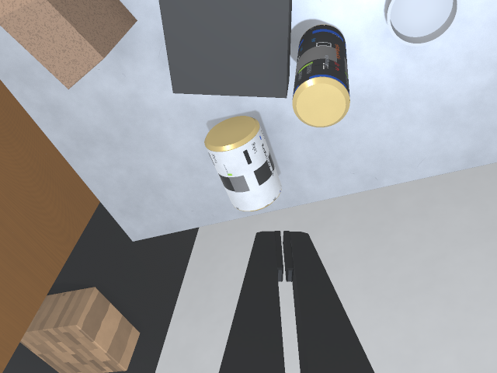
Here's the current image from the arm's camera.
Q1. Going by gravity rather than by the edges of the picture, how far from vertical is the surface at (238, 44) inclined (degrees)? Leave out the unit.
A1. 90

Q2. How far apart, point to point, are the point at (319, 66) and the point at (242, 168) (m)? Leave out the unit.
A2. 0.179

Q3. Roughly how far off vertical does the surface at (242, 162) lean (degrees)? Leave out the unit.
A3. 71

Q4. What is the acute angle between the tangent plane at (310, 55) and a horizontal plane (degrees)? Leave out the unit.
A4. 90

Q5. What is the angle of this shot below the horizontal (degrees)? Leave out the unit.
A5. 49

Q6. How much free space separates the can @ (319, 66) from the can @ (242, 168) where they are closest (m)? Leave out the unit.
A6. 0.087

